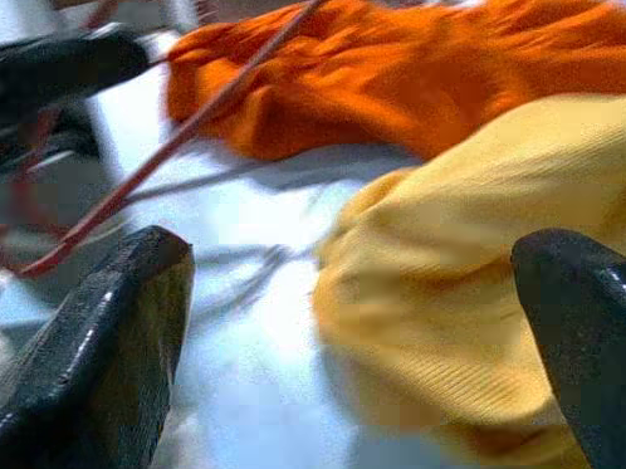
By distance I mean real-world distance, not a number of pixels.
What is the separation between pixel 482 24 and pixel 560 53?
50 millimetres

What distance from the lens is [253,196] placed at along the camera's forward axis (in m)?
0.30

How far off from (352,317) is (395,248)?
23 millimetres

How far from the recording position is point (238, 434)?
18.8 centimetres

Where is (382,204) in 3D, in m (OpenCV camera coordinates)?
(0.020, -0.009, 0.149)

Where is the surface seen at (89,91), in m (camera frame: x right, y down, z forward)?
(-0.107, -0.069, 0.248)

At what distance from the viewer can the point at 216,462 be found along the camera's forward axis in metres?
0.18

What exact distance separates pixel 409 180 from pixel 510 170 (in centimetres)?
3.6

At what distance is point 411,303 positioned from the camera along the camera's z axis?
14.2 centimetres

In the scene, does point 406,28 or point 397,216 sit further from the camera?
point 406,28

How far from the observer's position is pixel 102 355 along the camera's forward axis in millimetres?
63

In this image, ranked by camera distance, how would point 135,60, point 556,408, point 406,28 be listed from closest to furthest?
point 556,408
point 135,60
point 406,28

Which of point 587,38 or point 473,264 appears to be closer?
point 473,264

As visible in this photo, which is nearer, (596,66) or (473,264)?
(473,264)

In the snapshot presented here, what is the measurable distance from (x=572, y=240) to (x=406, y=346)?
56mm

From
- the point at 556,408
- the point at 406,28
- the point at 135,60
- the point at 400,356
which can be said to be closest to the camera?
the point at 556,408

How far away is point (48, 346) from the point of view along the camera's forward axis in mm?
63

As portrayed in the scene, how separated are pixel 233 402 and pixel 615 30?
31.0 cm

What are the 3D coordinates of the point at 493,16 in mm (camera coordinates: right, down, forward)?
(114, -137, 324)

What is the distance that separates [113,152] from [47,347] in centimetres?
29.8

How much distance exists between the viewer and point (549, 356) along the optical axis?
0.09 meters

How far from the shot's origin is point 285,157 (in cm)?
32.5

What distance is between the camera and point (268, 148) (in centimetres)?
31.7
